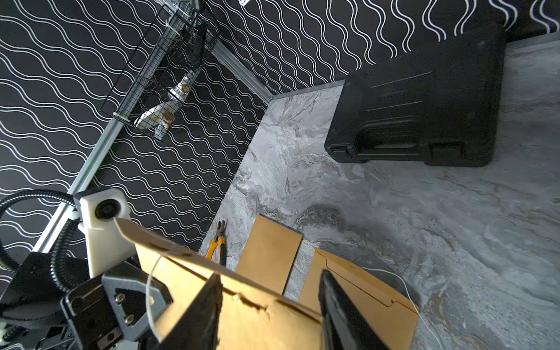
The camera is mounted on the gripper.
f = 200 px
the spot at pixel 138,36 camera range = 578 mm
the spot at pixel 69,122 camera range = 518 mm
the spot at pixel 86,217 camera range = 191 mm
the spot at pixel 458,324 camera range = 228 mm
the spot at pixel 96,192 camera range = 201 mm
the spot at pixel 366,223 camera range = 347 mm
